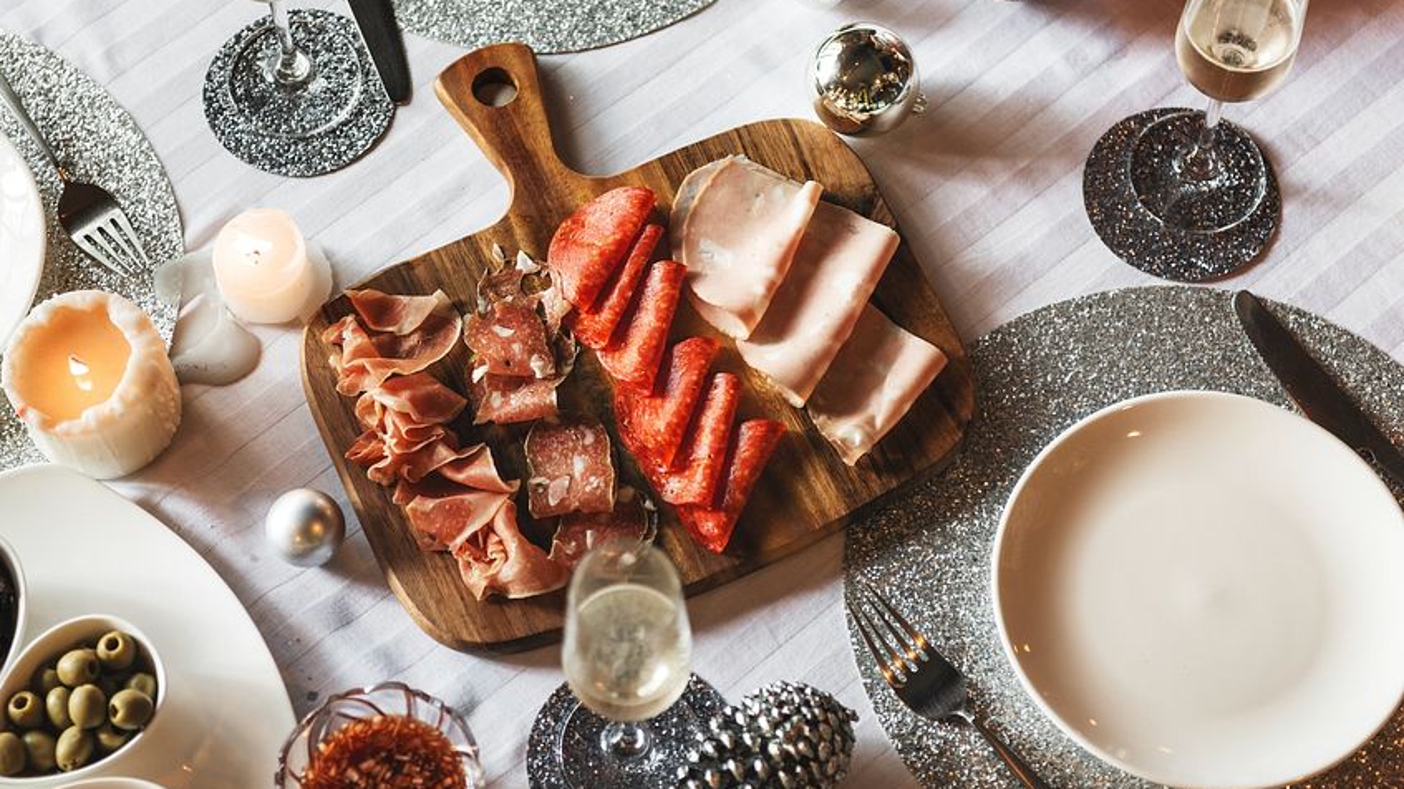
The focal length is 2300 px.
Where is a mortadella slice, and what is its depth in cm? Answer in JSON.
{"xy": [819, 299], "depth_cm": 113.3}
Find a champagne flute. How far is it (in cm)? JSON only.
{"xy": [622, 710], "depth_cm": 101.2}
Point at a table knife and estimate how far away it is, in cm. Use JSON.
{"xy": [368, 5], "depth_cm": 123.3}
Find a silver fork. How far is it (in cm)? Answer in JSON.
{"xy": [958, 710], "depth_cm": 107.5}
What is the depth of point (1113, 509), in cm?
109.2
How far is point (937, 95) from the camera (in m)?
1.213
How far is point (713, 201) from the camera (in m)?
1.155
